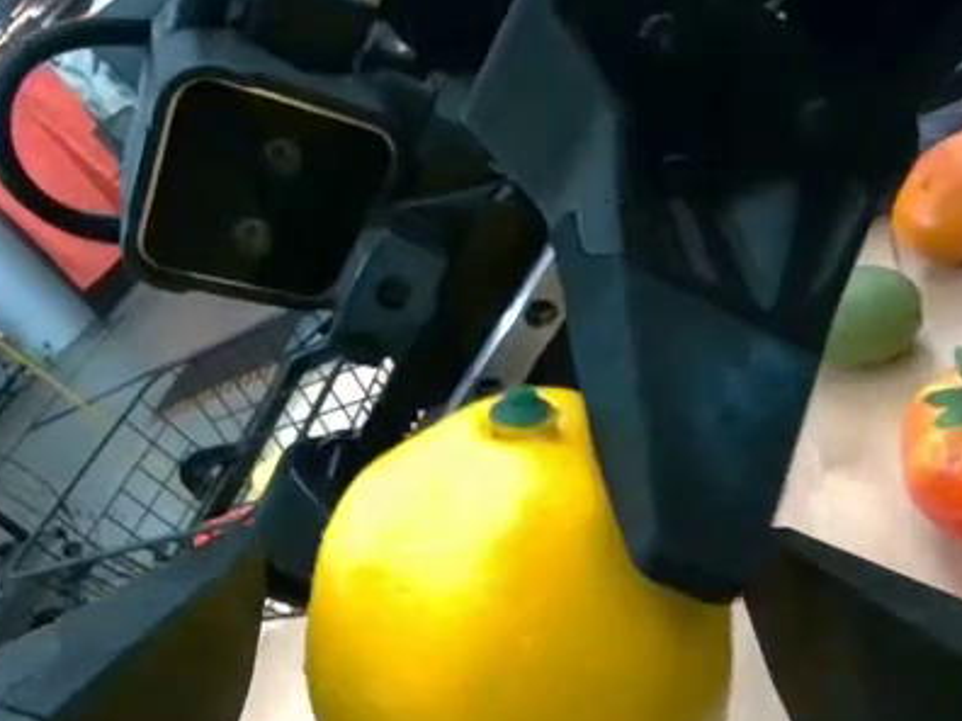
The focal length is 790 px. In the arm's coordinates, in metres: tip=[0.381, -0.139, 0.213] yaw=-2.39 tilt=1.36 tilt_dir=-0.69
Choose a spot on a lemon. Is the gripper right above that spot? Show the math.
Lemon: pixel (501, 610)
Spot straight below the gripper: (509, 557)
Error right in the image ≈ 0.007 m
Error up in the image ≈ -0.027 m
Image right, in the arm's axes = (cos(yaw), sin(yaw)) = (cos(-2.39), sin(-2.39)) = (-0.731, -0.683)
Image up, in the arm's axes = (-sin(yaw), cos(yaw)) = (0.683, -0.731)
Move = error right × image right + error up × image up = 0.007 × (-0.731, -0.683) + (-0.027) × (0.683, -0.731) = (-0.024, 0.015) m
Target = tip + move = (0.381, -0.139) + (-0.024, 0.015) = (0.357, -0.124) m
Length of the move = √((-0.024)² + 0.015²) = 0.028 m
Lined up (within 0.02 m)? 0.028 ≥ 0.02, so no
